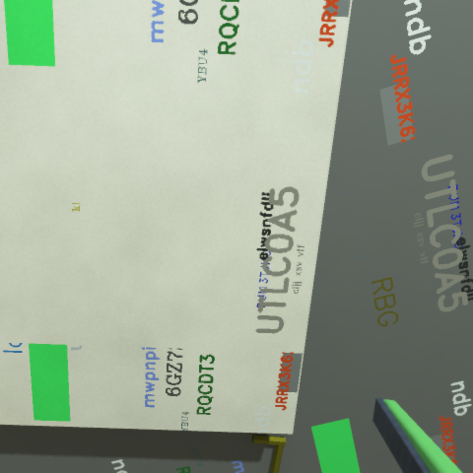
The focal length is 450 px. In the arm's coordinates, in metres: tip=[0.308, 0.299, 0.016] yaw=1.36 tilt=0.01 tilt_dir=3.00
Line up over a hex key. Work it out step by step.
Hex key: at (278, 448)
Going straight down, the gripper lands at: (181, 305)
Error right in the picture ~ 0.044 m
Error up in the picture ~ -0.087 m
Picture right, in the arm's axes = (cos(yaw), sin(yaw)) = (cos(1.36), sin(1.36)) = (0.209, 0.978)
Picture up, in the arm's axes = (-sin(yaw), cos(yaw)) = (-0.978, 0.209)
Move = error right * picture right + error up * picture up = 0.044 * (0.209, 0.978) + (-0.087) * (-0.978, 0.209) = (0.094, 0.025) m
Target = tip + move = (0.308, 0.299) + (0.094, 0.025) = (0.402, 0.324) m
Length of the move = sqrt(0.094**2 + 0.025**2) = 0.097 m
Lined up before the move (within 0.02 m)? 0.097 >= 0.02, so no
